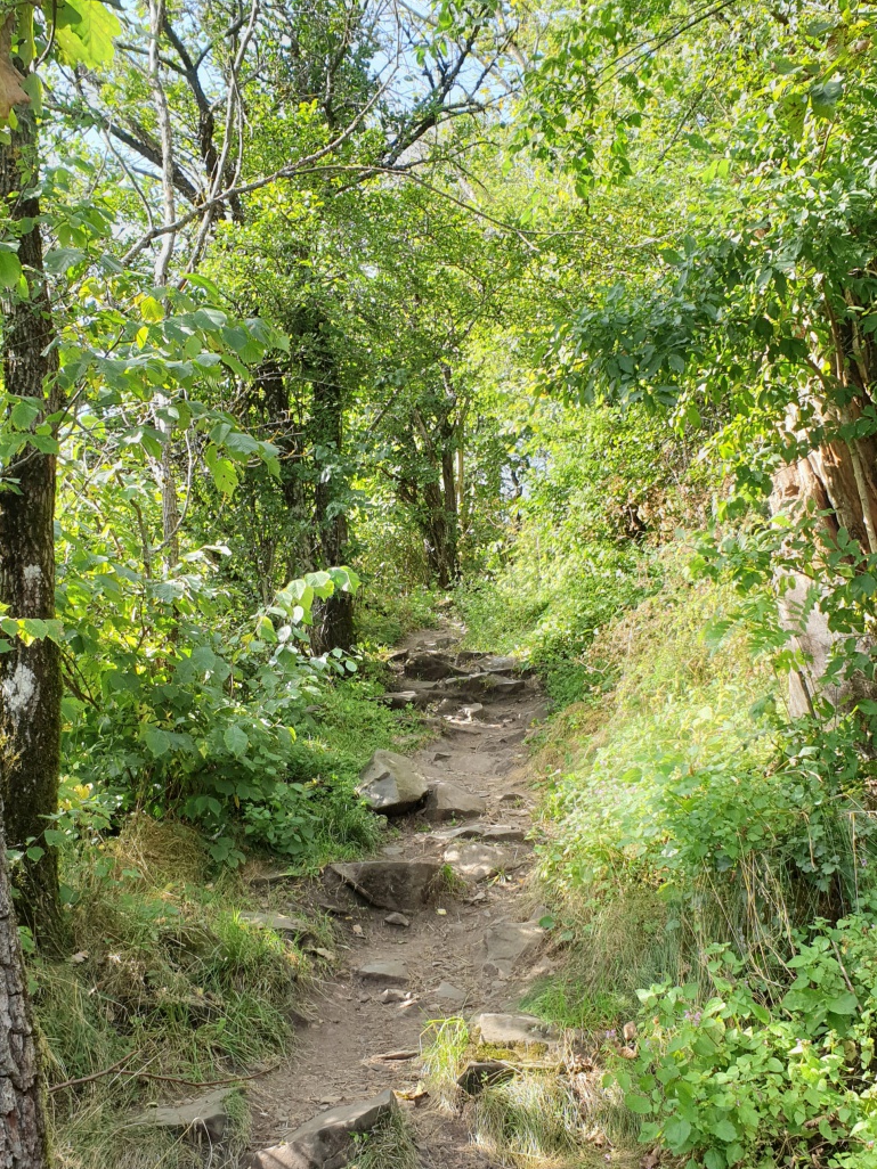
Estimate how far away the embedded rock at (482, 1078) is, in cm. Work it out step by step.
Edges: (458, 1086), (506, 1061)
Real size ≈ 22.1 cm
Size in pixels = √((506 − 458)² + (1086 − 1061)²) = 54 px
Focal length ≈ 910 px
Depth = focal length × real size / size in pixels = 910 × 22.1 / 54 = 372.4 cm
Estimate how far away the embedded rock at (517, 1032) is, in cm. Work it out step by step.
Edges: (473, 1029), (552, 1032)
Real size ≈ 34.6 cm
Size in pixels = √((552 − 473)² + (1032 − 1029)²) = 79 px
Depth = focal length × real size / size in pixels = 910 × 34.6 / 79 = 398.6 cm
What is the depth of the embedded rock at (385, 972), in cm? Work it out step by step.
Edges: (356, 968), (408, 973)
Real size ≈ 28.1 cm
Size in pixels = √((408 − 356)² + (973 − 968)²) = 52 px
Depth = focal length × real size / size in pixels = 910 × 28.1 / 52 = 491.8 cm
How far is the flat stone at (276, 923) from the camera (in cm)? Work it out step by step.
Edges: (239, 914), (306, 931)
Real size ≈ 37.4 cm
Size in pixels = √((306 − 239)² + (931 − 914)²) = 69 px
Depth = focal length × real size / size in pixels = 910 × 37.4 / 69 = 493.2 cm
